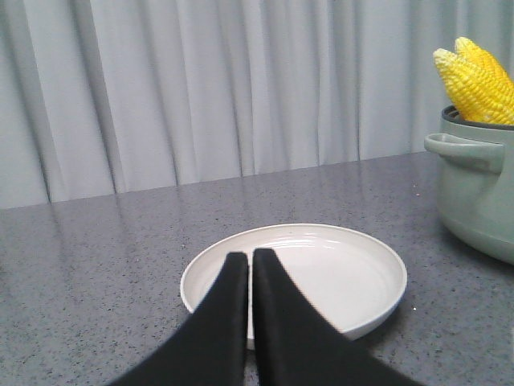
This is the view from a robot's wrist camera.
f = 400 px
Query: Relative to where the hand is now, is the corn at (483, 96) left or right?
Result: right
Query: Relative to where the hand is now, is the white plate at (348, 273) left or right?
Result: right
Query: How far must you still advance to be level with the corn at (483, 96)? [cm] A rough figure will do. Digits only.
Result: 26
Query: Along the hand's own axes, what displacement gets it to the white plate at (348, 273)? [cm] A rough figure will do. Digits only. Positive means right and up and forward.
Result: 10, -15, 22
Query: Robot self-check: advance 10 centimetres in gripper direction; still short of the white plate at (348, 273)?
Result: Yes.
